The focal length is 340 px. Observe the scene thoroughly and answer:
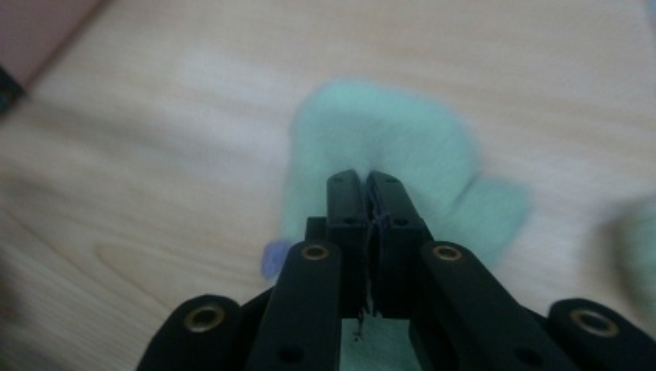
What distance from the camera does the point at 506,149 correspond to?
0.451 feet

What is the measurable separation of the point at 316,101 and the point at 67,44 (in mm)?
141

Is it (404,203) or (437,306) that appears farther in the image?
(404,203)

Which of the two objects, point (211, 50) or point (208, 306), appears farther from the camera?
point (211, 50)

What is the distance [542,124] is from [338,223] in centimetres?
11.3

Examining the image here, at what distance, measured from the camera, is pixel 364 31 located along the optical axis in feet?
0.549

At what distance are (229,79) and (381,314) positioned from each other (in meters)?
0.130

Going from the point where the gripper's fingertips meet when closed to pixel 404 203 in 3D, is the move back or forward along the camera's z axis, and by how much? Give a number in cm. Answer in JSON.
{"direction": "back", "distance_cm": 2.5}

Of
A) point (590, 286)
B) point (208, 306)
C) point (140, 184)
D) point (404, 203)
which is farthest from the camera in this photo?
point (140, 184)

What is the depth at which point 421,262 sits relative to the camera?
2.81 inches

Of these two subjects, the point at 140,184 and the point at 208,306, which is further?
the point at 140,184

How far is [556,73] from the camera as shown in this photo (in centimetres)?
15.0

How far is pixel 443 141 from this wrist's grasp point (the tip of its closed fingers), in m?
0.042

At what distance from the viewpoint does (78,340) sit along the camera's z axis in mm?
119

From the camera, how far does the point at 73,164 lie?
5.86 inches

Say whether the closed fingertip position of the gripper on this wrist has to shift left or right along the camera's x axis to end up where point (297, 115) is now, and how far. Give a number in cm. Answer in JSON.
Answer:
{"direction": "left", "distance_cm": 2.2}

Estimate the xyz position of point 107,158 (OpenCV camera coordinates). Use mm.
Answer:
(-98, -12, 149)

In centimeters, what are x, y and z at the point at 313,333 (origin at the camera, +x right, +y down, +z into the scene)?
(-0.2, 2.2, 5.1)

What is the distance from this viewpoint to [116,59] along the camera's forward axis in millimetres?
172

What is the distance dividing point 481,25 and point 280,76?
10.2 centimetres

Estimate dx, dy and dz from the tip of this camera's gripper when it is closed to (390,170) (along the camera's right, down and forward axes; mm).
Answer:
(14, -14, 9)

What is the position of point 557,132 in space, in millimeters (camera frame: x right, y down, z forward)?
(96, -23, 139)

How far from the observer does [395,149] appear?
0.405 feet

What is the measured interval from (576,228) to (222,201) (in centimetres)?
13.6

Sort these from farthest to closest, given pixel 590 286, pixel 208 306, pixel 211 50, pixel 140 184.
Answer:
1. pixel 211 50
2. pixel 140 184
3. pixel 590 286
4. pixel 208 306

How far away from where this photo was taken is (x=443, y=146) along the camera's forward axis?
0.120 meters

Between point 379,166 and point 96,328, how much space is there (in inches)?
4.65
